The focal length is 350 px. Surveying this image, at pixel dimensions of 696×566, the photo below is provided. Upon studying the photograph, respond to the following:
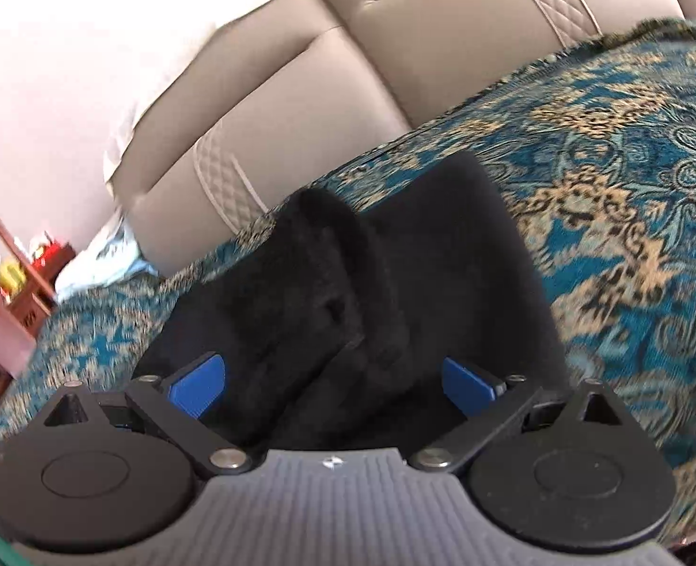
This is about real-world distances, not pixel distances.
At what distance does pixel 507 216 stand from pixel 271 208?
49.0 cm

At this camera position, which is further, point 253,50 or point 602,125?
point 253,50

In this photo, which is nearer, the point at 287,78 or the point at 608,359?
the point at 608,359

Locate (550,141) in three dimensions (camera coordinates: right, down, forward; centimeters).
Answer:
(15.8, -10.7, 22.5)

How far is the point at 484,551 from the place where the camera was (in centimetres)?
3.5

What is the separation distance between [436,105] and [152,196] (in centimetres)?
62.9

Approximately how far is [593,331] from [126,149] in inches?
35.38

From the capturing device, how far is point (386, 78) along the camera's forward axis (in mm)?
502

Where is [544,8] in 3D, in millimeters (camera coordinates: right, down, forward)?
(308, -413, 354)

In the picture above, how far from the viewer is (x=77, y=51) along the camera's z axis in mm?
651

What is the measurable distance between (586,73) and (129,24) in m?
0.957

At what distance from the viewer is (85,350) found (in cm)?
55.5

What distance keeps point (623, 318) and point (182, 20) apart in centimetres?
85.2

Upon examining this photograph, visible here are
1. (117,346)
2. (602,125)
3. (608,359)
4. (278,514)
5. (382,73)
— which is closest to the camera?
(278,514)

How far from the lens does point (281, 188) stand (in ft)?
1.942

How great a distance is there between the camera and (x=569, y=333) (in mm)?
138

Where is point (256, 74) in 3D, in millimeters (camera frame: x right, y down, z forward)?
(-167, -385, 558)

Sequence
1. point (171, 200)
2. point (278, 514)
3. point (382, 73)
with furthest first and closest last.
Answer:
point (171, 200) > point (382, 73) > point (278, 514)

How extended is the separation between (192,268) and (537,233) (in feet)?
2.144

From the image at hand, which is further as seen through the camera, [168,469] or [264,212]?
[264,212]

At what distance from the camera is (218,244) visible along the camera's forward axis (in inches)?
26.37

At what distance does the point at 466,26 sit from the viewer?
412 mm

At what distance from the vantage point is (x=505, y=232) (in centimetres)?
17.8
